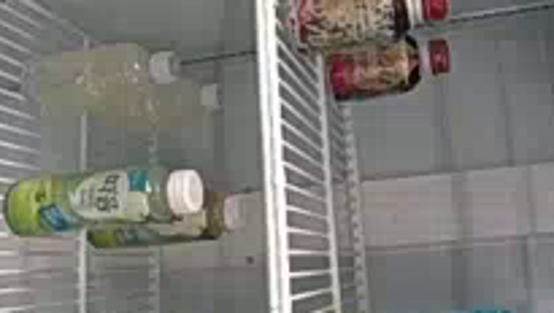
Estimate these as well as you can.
In this image, which is closer: the point at (393, 36) or the point at (382, 144)? the point at (393, 36)
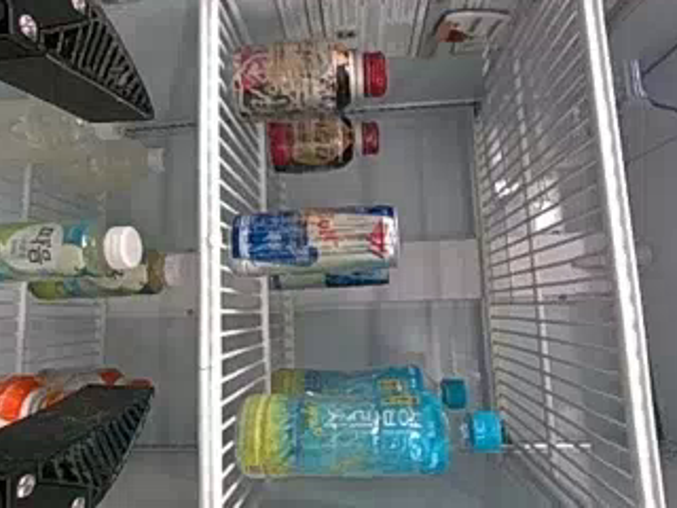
In this image, which is closer: the point at (263, 221) or the point at (400, 89)? the point at (263, 221)
